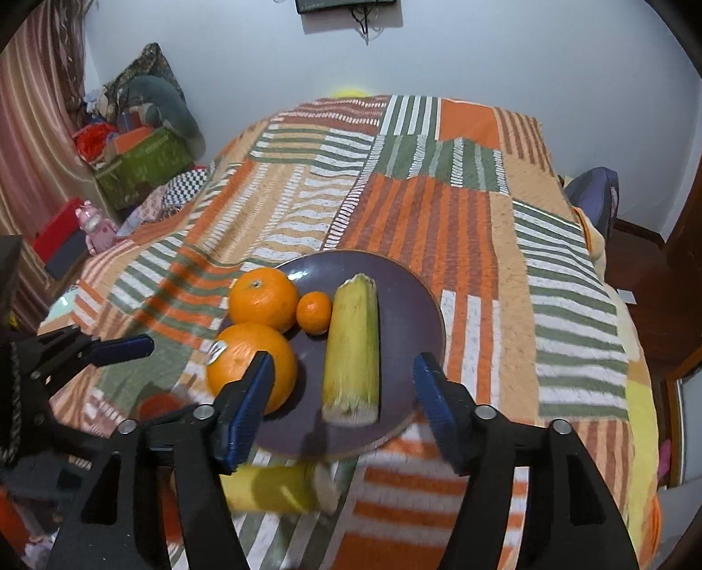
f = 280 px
The distance between the lens and pixel [458, 132] is 40 cm.
The distance from the camera to pixel [335, 319] is 20 cm.
A straight line from pixel [264, 59] to pixel [335, 319] would be 134 cm long.
The range offset of pixel [245, 115] beyond pixel [231, 336] is 99 cm.
The image puts pixel [264, 59] at a depth of 92 cm.
Straight-line distance, pixel [309, 435] to pixel [458, 132]: 49 cm.
